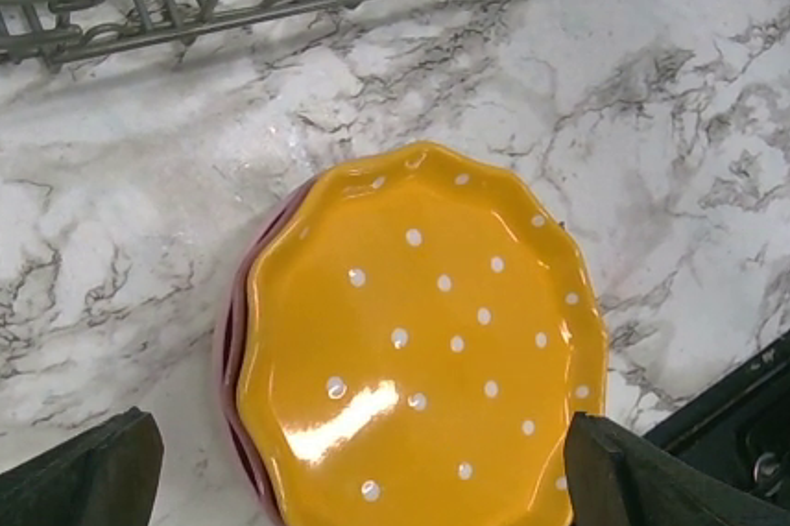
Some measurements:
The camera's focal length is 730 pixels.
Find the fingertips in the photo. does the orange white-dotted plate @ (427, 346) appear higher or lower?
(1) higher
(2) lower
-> (1) higher
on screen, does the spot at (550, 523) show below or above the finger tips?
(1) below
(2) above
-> (1) below
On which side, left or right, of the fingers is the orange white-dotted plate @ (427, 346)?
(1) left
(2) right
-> (2) right
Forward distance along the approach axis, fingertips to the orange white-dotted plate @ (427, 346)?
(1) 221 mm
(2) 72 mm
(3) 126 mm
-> (3) 126 mm
